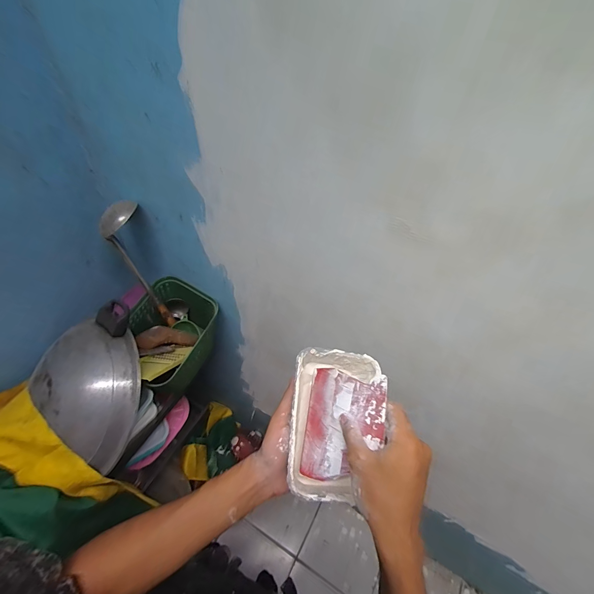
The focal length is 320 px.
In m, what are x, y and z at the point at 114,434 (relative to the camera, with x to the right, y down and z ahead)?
(-0.313, 0.236, 0.543)

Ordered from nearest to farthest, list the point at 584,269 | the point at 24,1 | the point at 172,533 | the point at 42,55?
the point at 584,269 → the point at 172,533 → the point at 24,1 → the point at 42,55

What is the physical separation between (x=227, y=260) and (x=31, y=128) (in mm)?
376

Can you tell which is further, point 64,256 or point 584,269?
point 64,256

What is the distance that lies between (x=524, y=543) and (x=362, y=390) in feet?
2.937

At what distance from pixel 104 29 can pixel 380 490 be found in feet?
2.496

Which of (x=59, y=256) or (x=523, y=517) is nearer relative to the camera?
(x=59, y=256)

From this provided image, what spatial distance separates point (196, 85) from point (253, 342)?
543 millimetres

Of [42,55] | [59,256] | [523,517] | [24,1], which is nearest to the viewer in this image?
[24,1]

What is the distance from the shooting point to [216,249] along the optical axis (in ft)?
1.961

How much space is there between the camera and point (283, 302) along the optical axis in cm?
59.7

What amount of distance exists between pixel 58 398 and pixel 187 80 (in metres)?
0.528

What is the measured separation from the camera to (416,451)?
294mm

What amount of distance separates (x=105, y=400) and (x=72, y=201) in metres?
0.369

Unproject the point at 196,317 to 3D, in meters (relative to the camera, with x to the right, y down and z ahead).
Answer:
(-0.255, 0.052, 0.804)

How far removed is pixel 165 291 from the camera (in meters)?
0.753

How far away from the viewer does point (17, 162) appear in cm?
49.5

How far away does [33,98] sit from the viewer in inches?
20.00

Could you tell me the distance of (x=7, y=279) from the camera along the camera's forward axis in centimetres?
55.0

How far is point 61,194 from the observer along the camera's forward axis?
0.564 meters

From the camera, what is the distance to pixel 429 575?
116.8 cm

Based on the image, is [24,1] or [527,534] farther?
[527,534]

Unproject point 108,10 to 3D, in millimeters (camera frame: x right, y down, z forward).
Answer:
(-304, -461, 510)
